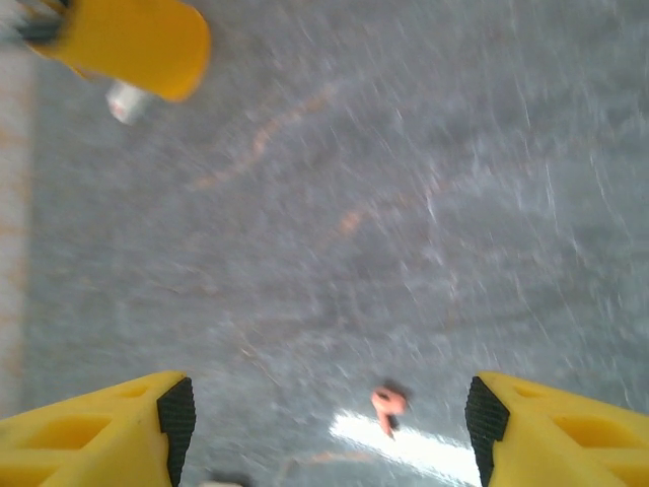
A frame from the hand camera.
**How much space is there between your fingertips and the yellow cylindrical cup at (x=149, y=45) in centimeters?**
The yellow cylindrical cup at (x=149, y=45) sits 34.9 centimetres from the gripper's fingertips.

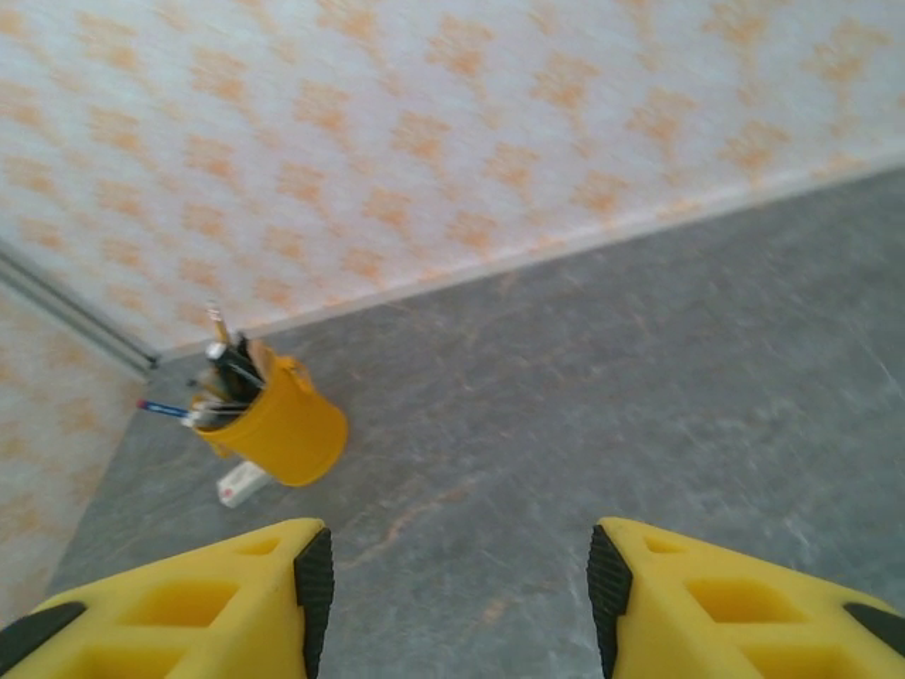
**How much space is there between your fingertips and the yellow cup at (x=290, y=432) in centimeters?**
The yellow cup at (x=290, y=432) sits 43.8 centimetres from the gripper's fingertips.

